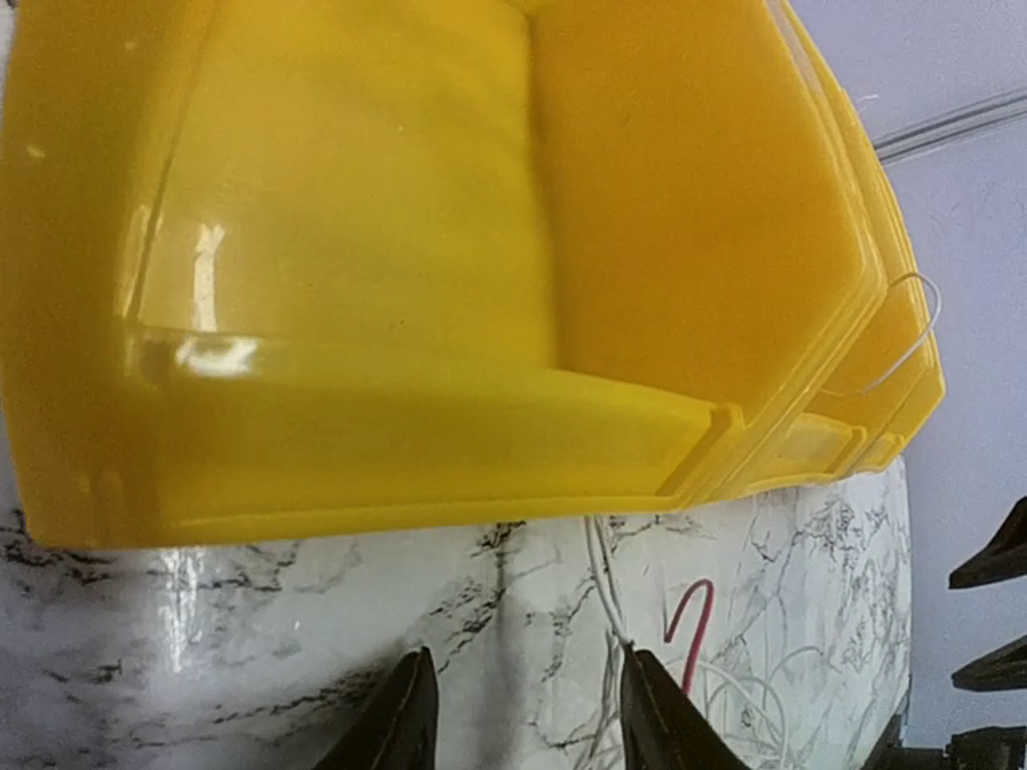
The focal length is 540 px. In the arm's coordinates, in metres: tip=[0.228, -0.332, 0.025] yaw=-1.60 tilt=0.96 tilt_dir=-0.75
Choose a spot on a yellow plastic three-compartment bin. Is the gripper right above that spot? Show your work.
Yellow plastic three-compartment bin: pixel (358, 265)
Going straight down, the gripper lands at: (473, 661)
Gap right in the picture ~ -0.030 m
Gap up in the picture ~ 0.078 m
Picture right, in the arm's axes = (cos(yaw), sin(yaw)) = (cos(-1.60), sin(-1.60)) = (-0.029, -1.000)
Picture up, in the arm's axes = (-sin(yaw), cos(yaw)) = (1.000, -0.029)
Move = gap right * picture right + gap up * picture up = -0.030 * (-0.029, -1.000) + 0.078 * (1.000, -0.029) = (0.079, 0.028) m
Target = tip + move = (0.228, -0.332) + (0.079, 0.028) = (0.307, -0.304) m
Distance to move = sqrt(0.079**2 + 0.028**2) = 0.084 m
Lined up (within 0.02 m)? 0.084 >= 0.02, so no
